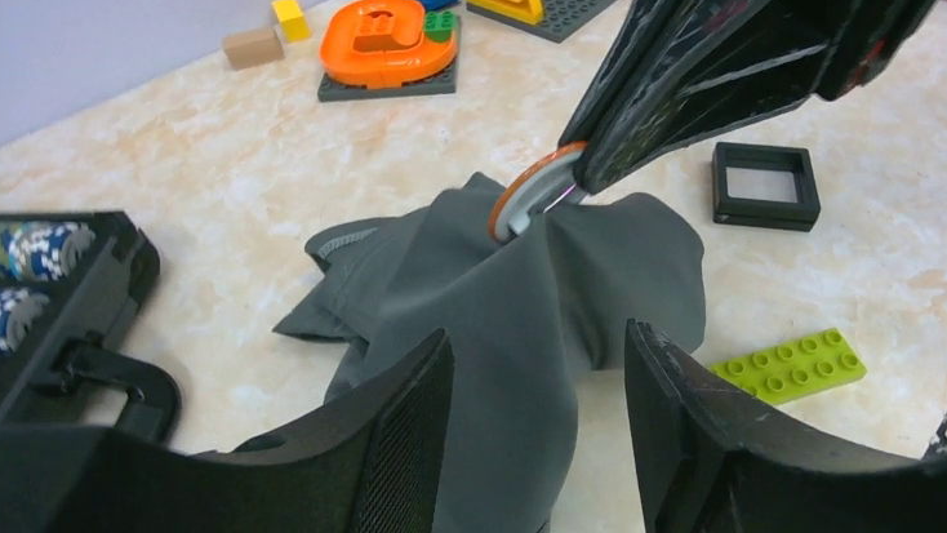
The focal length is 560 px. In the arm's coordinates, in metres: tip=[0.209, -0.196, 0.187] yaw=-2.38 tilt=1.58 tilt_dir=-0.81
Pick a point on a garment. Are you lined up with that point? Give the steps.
Garment: pixel (533, 300)
Going straight down, the gripper lands at: (552, 413)
Error right in the picture ~ -0.005 m
Error up in the picture ~ 0.021 m
Picture right, in the arm's axes = (cos(yaw), sin(yaw)) = (cos(-2.38), sin(-2.38)) = (-0.724, -0.690)
Picture up, in the arm's axes = (-sin(yaw), cos(yaw)) = (0.690, -0.724)
Move = error right * picture right + error up * picture up = -0.005 * (-0.724, -0.690) + 0.021 * (0.690, -0.724) = (0.018, -0.012) m
New position = tip + move = (0.209, -0.196) + (0.018, -0.012) = (0.227, -0.208) m
Length of the move = sqrt(0.018**2 + (-0.012)**2) = 0.022 m
Lined up (within 0.02 m)? 0.022 >= 0.02, so no
